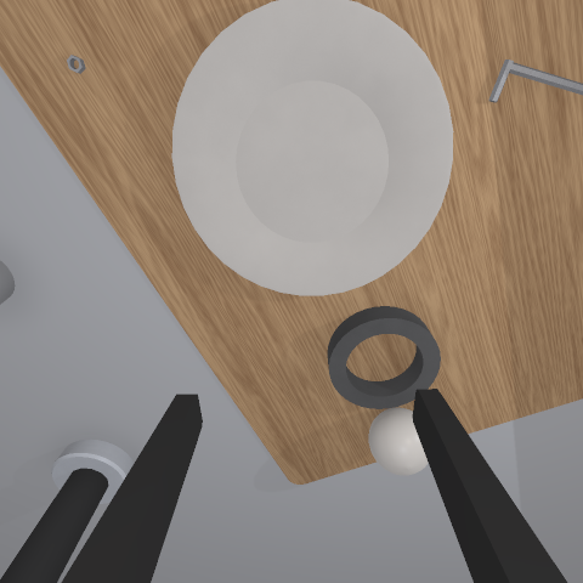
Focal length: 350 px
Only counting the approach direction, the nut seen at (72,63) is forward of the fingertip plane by 8 in.
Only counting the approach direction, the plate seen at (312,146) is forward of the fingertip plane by 8 in.
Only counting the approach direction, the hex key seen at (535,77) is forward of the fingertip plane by 8 in.
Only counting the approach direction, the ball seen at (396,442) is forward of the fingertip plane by 6 in.
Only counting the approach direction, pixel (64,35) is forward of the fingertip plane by 8 in.
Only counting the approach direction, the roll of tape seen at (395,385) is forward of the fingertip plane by 8 in.
